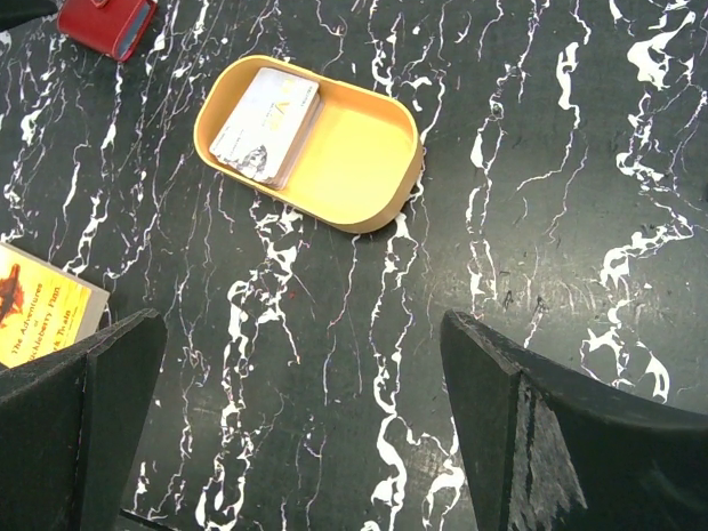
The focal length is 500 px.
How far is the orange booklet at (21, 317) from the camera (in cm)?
50.5
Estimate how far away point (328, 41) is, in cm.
44.0
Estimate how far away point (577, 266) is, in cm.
33.9
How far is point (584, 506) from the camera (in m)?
0.070
